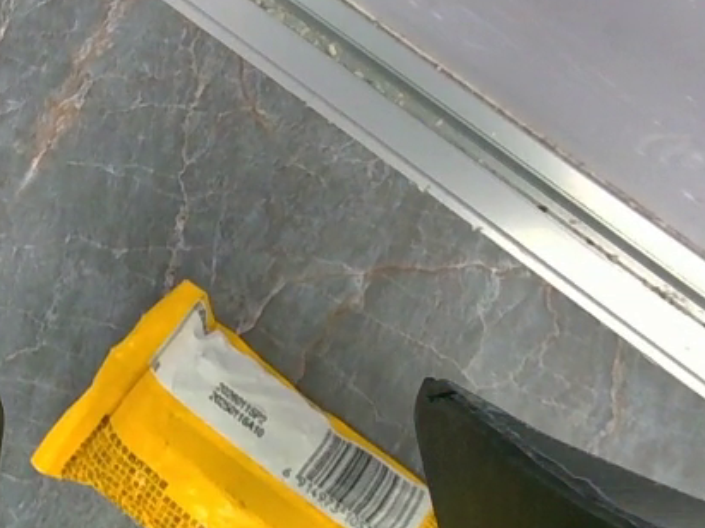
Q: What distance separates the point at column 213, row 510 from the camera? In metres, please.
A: 0.179
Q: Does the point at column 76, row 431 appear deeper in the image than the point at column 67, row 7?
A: No.
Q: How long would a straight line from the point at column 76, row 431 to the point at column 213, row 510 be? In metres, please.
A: 0.043
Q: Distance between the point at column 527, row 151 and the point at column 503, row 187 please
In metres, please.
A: 0.012
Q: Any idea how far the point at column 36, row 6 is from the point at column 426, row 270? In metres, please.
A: 0.141
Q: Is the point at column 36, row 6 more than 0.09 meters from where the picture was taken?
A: Yes.
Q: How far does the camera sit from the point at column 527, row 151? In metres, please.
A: 0.217
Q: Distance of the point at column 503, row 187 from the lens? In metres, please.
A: 0.216
